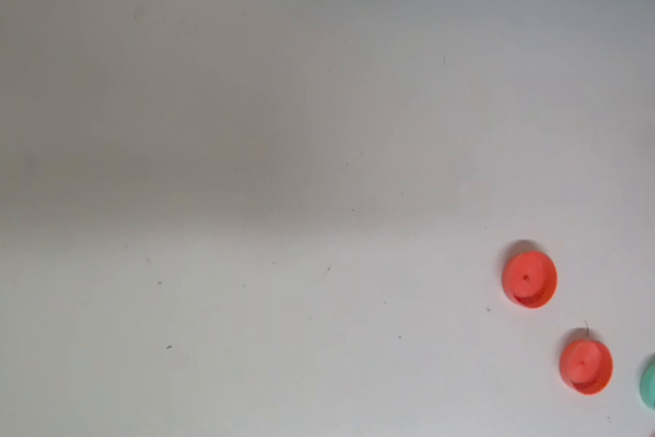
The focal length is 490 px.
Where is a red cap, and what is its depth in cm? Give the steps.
Position in the image: (529, 272)
Opposite edges: (523, 306), (536, 251)
Size in pixels = √((536 − 523)² + (306 − 251)²) = 57 px
Physical size ≈ 2.6 cm
Distance = focal length × physical size ÷ size in pixels = 490 × 2.6 ÷ 57 = 22.4 cm
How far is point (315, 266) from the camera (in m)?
0.224
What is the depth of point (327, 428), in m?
0.229
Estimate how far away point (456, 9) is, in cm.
23.4
